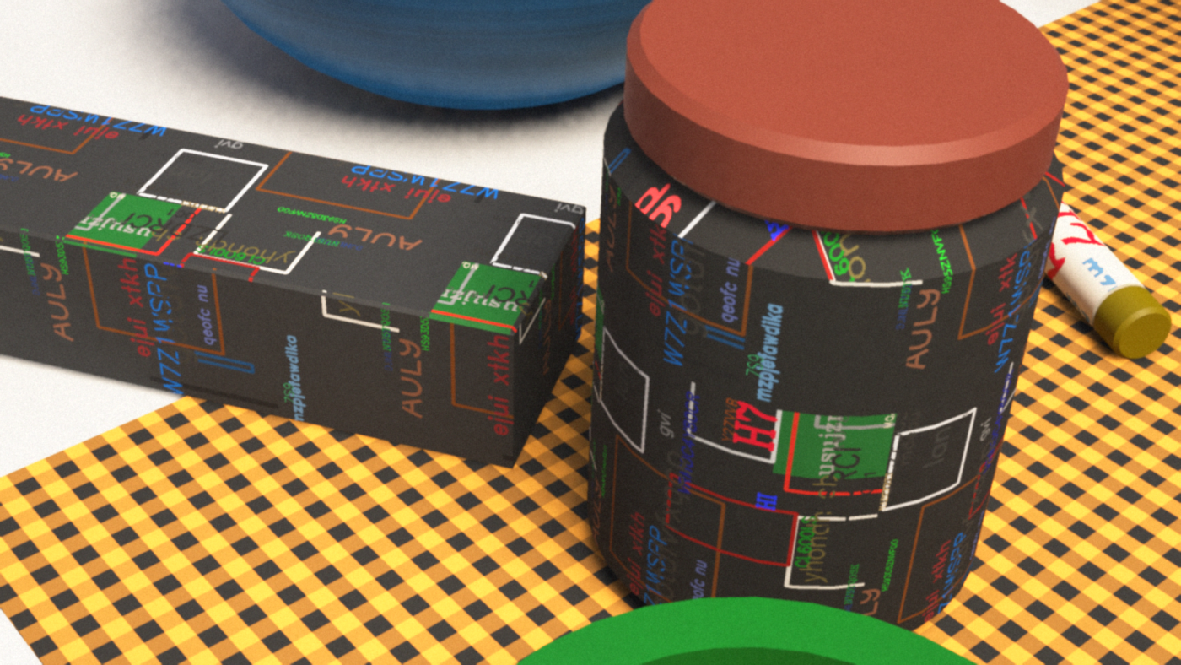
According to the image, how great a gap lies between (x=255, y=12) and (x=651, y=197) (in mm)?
194

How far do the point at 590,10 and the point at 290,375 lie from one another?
4.72 inches

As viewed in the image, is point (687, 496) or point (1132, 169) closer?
point (687, 496)

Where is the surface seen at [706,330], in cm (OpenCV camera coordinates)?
(1.8, 0.0, 25.0)

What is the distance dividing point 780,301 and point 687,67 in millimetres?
39

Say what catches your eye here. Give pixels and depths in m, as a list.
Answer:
- jar [816, 294]: 0.239 m

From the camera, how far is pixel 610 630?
23.1cm

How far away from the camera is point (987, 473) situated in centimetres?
28.0

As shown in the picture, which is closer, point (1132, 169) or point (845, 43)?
point (845, 43)

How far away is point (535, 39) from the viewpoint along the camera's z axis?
15.43 inches

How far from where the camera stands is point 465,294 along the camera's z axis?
31.8cm

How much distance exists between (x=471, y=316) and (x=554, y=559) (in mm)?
49

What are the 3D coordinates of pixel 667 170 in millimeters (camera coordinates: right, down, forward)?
(12, -25, 246)

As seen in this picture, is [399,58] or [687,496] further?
[399,58]

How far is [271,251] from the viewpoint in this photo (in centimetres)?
32.7

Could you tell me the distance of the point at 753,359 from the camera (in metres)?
0.25

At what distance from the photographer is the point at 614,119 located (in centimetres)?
27.1

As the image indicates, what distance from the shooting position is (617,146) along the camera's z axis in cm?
26.2
